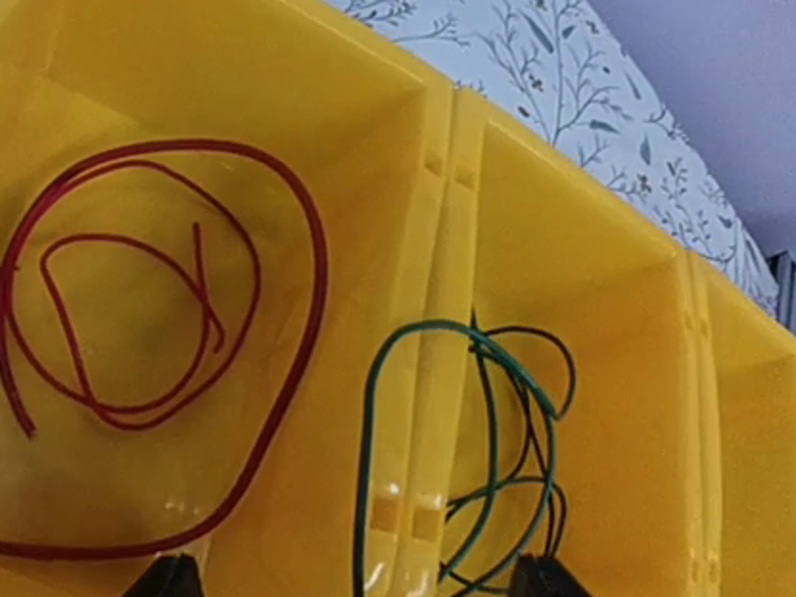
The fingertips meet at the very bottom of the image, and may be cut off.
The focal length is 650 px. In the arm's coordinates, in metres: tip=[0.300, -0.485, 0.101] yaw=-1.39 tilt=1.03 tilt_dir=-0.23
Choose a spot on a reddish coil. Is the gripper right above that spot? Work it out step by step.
Reddish coil: at (4, 327)
Spot straight below the gripper: (173, 566)
Offset right in the image ~ -0.055 m
Offset up in the image ~ 0.059 m
Image right, in the arm's axes = (cos(yaw), sin(yaw)) = (cos(-1.39), sin(-1.39)) = (0.180, -0.984)
Image up, in the arm's axes = (-sin(yaw), cos(yaw)) = (0.984, 0.180)
Move = offset right * image right + offset up * image up = -0.055 * (0.180, -0.984) + 0.059 * (0.984, 0.180) = (0.048, 0.065) m
New position = tip + move = (0.300, -0.485) + (0.048, 0.065) = (0.348, -0.420) m
Length of the move = sqrt(0.048**2 + 0.065**2) = 0.081 m
Lined up (within 0.02 m)? 0.081 >= 0.02, so no
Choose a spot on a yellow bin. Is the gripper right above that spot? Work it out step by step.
Yellow bin: at (123, 29)
Spot straight below the gripper: (173, 566)
Offset right in the image ~ -0.045 m
Offset up in the image ~ 0.135 m
Image right, in the arm's axes = (cos(yaw), sin(yaw)) = (cos(-1.39), sin(-1.39)) = (0.180, -0.984)
Image up, in the arm's axes = (-sin(yaw), cos(yaw)) = (0.984, 0.180)
Move = offset right * image right + offset up * image up = -0.045 * (0.180, -0.984) + 0.135 * (0.984, 0.180) = (0.125, 0.069) m
New position = tip + move = (0.300, -0.485) + (0.125, 0.069) = (0.425, -0.416) m
Length of the move = sqrt(0.125**2 + 0.069**2) = 0.143 m
Lined up (within 0.02 m)? 0.143 >= 0.02, so no
